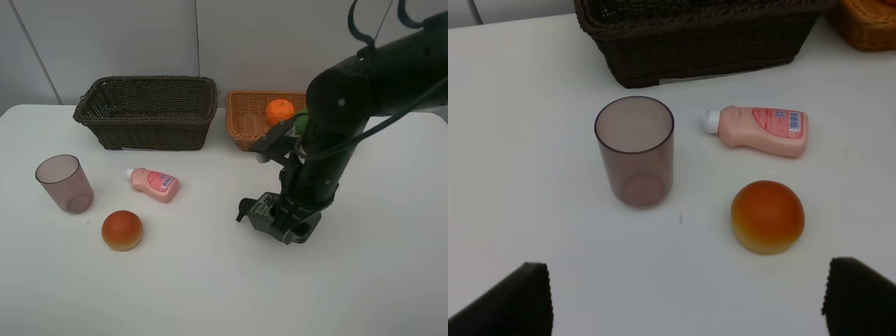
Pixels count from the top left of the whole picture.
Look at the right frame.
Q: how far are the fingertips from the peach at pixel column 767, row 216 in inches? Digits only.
10.4
